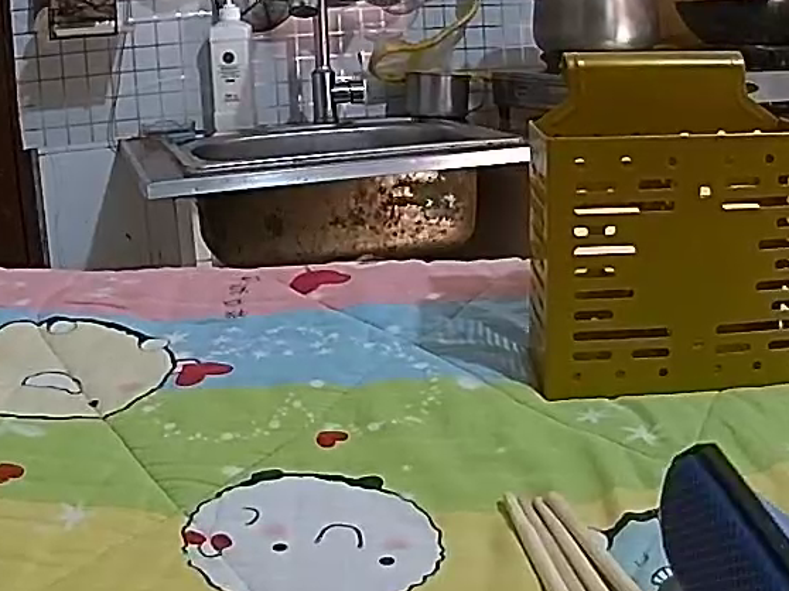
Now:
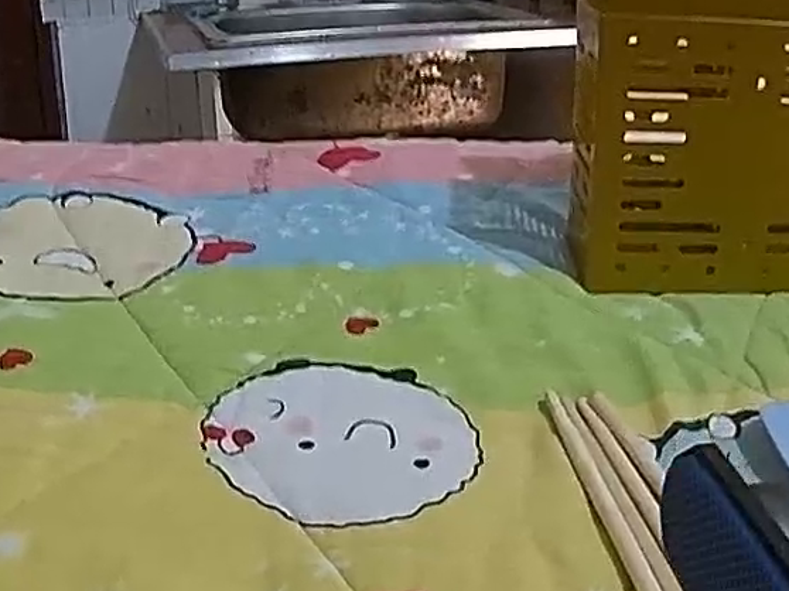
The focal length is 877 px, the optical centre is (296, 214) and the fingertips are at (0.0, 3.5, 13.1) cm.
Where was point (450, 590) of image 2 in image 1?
out of view
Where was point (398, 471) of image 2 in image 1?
[365, 568]
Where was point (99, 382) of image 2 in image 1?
[87, 493]
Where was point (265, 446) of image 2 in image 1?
[242, 549]
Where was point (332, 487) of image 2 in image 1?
[304, 584]
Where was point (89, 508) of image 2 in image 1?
out of view
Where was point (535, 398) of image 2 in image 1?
[494, 499]
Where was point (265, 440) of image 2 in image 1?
[242, 544]
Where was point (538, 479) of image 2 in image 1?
[497, 572]
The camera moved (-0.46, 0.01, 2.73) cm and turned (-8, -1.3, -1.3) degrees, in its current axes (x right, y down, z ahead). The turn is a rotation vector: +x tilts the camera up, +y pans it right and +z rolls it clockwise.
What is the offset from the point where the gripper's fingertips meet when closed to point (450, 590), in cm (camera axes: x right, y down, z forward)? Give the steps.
In image 1: out of view, so can't triangulate
Depth by eye ≈ 21.8 cm
Right of the camera ≈ 4.1 cm
Down from the camera ≈ 10.1 cm
From the fingertips = (right, down, depth) − fingertips = (4.1, 10.1, 21.8) − (0.0, 3.5, 13.1) = (4.1, 6.6, 8.7) cm
If I closed now, would that point be between the fingertips? no
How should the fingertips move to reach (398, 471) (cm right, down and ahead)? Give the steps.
In image 1: (365, 568)
Lens distortion: too large to triangulate
Depth by eye ≈ 27.0 cm
Right of the camera ≈ 3.2 cm
Down from the camera ≈ 8.2 cm
From the fingertips = (right, down, depth) − fingertips = (3.2, 8.2, 27.0) − (0.0, 3.5, 13.1) = (3.2, 4.7, 13.9) cm
If I closed now, would that point be between the fingertips? no
